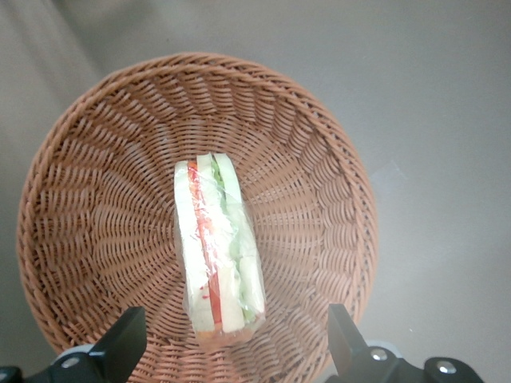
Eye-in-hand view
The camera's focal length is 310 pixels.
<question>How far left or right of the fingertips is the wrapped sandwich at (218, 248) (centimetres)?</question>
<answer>1.3 centimetres left</answer>
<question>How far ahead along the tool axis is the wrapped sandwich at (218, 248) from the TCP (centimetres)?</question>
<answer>Roughly 3.5 centimetres</answer>
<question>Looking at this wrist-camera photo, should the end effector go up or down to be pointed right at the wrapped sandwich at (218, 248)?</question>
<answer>Up</answer>
